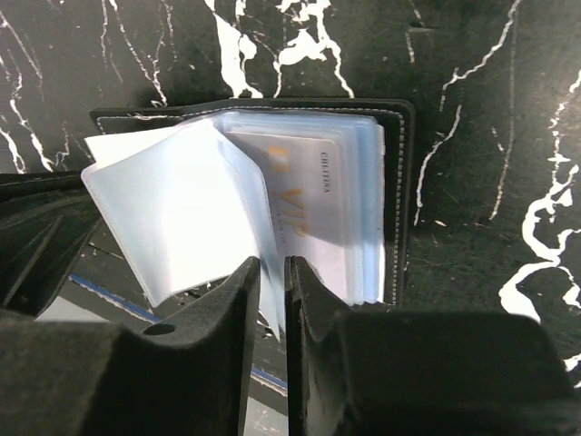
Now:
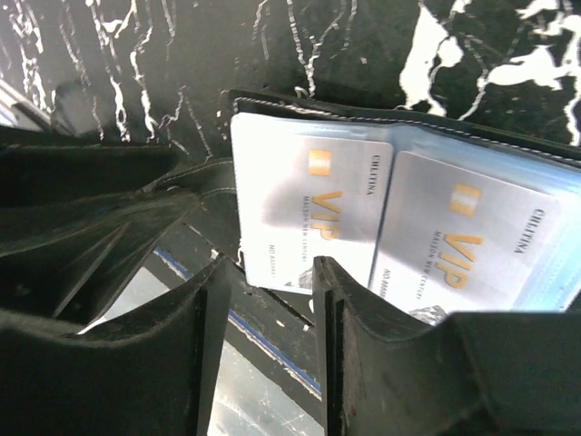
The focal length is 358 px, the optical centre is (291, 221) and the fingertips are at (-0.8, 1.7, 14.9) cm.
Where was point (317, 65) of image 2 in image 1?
[161, 79]
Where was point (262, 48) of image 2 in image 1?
[116, 73]
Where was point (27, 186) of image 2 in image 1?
out of view
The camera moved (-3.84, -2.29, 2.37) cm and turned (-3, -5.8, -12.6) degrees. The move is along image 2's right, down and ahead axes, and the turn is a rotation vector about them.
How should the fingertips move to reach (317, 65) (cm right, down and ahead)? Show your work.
Same point in image 1: (161, 79)
Lens distortion: small
Corrected for the turn = (161, 79) rotated by (3, 5.8, 12.6) degrees = (233, 40)
Parallax in x = 233 - 317 = -84 px
Pixels from centre = 233 - 291 = -58 px
Depth = (focal length * move right - pixels from centre * move ahead) / parallax = (358 * (-3.84) - (-58) * 2.37) / (-84) = (-1374.72 - (-137.46)) / (-84) = -1237.26 / (-84) = 14.7 cm
Right of the camera = (x - centre x) * depth / focal length = (317 - 291) * 14.7 / 358 = 1.1 cm
Down from the camera = (y - centre y) * depth / focal length = (65 - 221) * 14.7 / 358 = -6.4 cm
Offset = (right, down, depth) - fingertips = (1.1, -6.4, 14.7) - (-0.8, 1.7, 14.9) = (1.9, -8.1, -0.2) cm
Between the fingers? no
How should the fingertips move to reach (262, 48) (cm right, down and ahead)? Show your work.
Same point in image 1: (116, 73)
Lens distortion: small
Corrected for the turn = (116, 73) rotated by (3, 5.8, 12.6) degrees = (192, 26)
Parallax in x = 192 - 262 = -70 px
Pixels from centre = 192 - 291 = -99 px
Depth = (focal length * move right - pixels from centre * move ahead) / parallax = (358 * (-3.84) - (-99) * 2.37) / (-70) = (-1374.72 - (-234.63)) / (-70) = -1140.09 / (-70) = 16.3 cm
Right of the camera = (x - centre x) * depth / focal length = (262 - 291) * 16.3 / 358 = -1.3 cm
Down from the camera = (y - centre y) * depth / focal length = (48 - 221) * 16.3 / 358 = -7.9 cm
Offset = (right, down, depth) - fingertips = (-1.3, -7.9, 16.3) - (-0.8, 1.7, 14.9) = (-0.5, -9.6, 1.4) cm
Between the fingers? no
